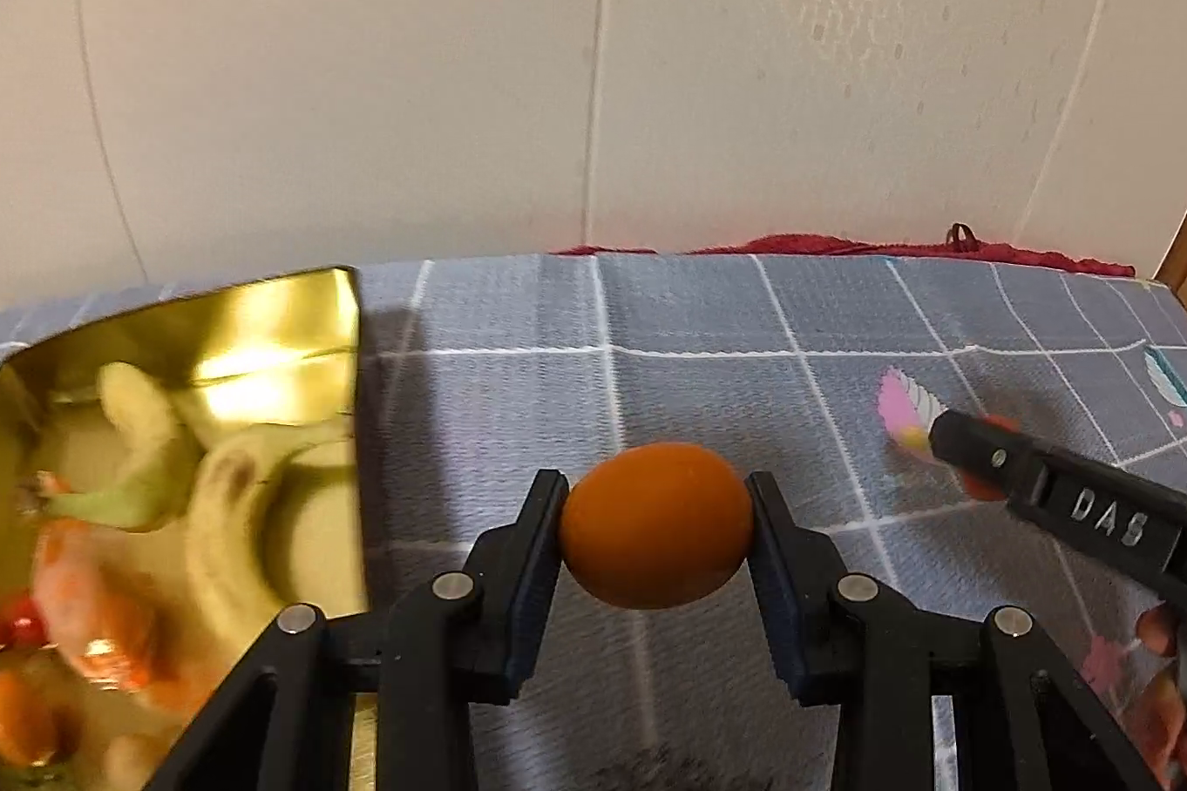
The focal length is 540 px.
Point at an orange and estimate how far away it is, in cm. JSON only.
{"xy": [658, 523], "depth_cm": 9.6}
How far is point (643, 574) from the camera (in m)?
0.095
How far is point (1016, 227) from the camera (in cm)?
41.4
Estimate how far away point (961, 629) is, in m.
0.067
